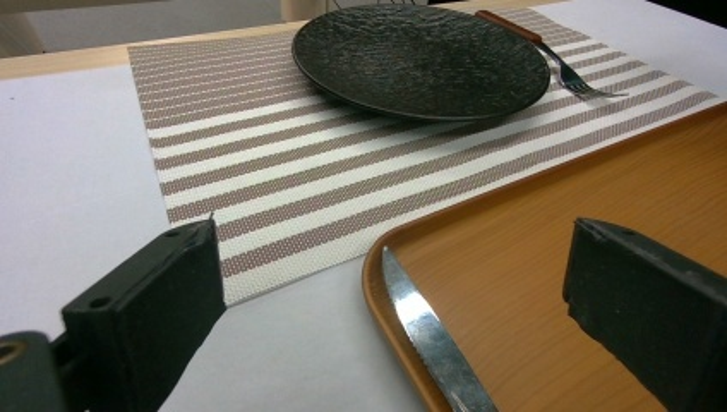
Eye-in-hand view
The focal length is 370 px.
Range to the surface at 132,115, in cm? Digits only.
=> 26
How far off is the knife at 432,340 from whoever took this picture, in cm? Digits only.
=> 15
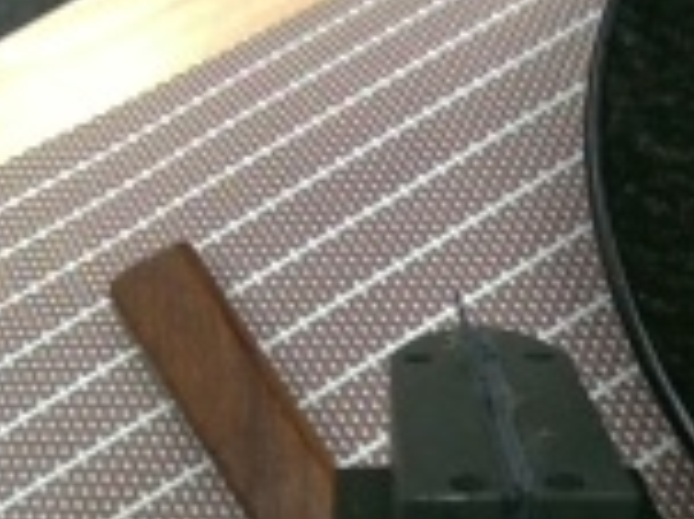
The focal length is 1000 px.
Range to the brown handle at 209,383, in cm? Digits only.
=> 16
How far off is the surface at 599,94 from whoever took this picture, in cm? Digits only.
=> 16
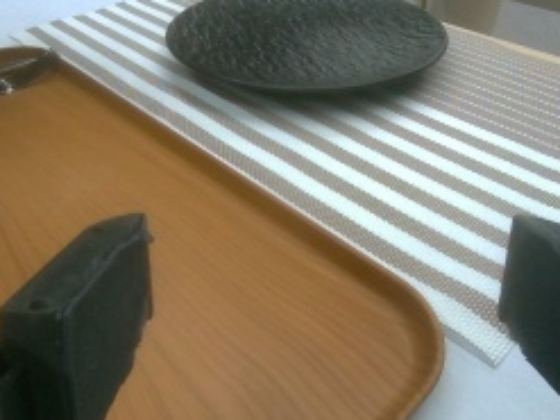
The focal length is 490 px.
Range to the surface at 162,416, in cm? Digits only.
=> 16
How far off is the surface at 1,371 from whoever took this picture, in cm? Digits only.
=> 7
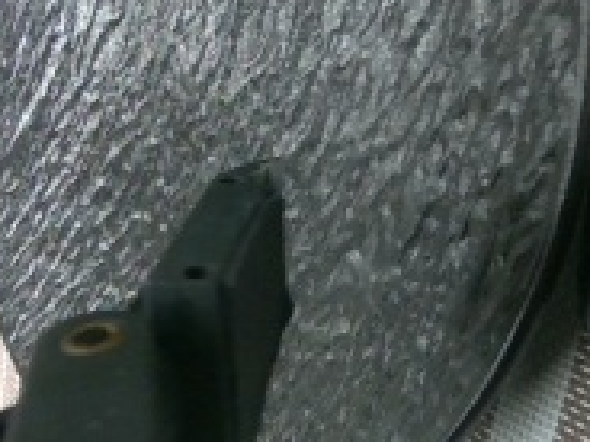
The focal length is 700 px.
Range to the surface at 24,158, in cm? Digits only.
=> 22
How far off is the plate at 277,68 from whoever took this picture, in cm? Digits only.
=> 15
